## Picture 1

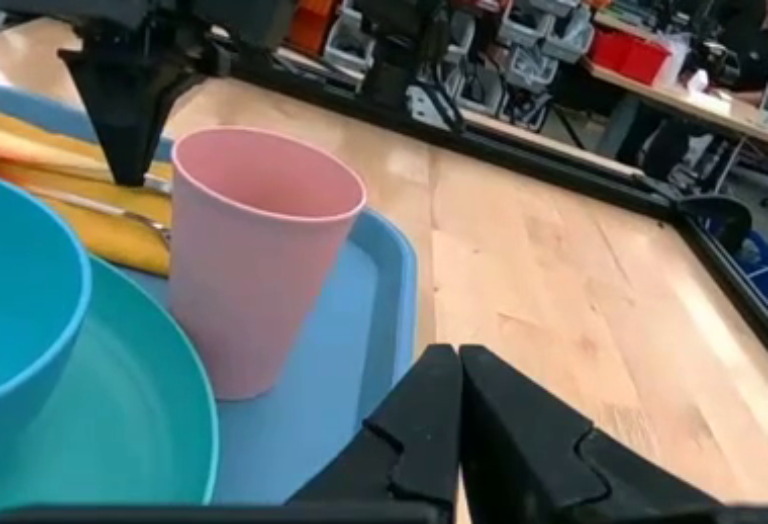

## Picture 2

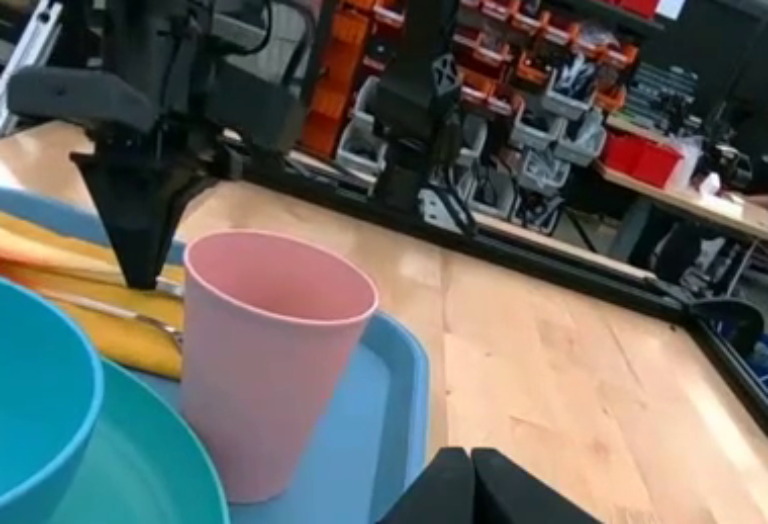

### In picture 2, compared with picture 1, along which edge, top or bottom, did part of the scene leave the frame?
bottom

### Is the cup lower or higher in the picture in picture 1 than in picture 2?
higher

